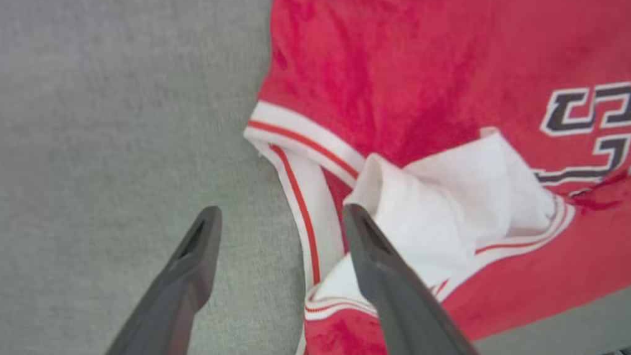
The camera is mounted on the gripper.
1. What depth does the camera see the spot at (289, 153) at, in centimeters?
~17.6 cm
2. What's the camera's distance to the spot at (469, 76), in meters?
~0.180 m
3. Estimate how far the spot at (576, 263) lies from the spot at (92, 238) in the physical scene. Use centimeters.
~30.2 cm
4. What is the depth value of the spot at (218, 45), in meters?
~0.169 m
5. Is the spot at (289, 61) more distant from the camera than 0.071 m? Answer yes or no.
yes
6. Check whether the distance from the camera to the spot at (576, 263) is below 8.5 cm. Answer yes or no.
no
